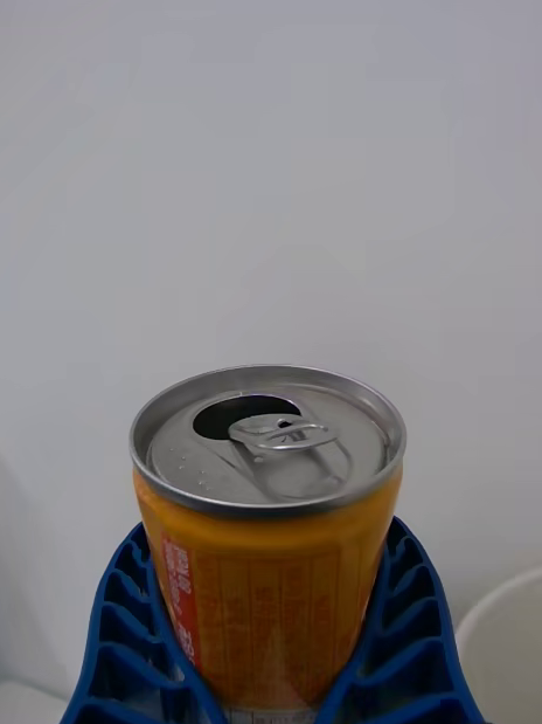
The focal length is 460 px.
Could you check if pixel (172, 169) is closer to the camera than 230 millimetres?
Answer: no
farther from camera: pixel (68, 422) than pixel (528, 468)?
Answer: yes
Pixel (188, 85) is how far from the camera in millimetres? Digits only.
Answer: 364
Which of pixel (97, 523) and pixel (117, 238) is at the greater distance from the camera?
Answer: pixel (97, 523)
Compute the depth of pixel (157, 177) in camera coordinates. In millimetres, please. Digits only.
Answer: 397
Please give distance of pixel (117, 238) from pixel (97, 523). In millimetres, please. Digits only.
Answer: 342
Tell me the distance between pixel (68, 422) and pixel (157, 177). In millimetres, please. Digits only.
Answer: 301
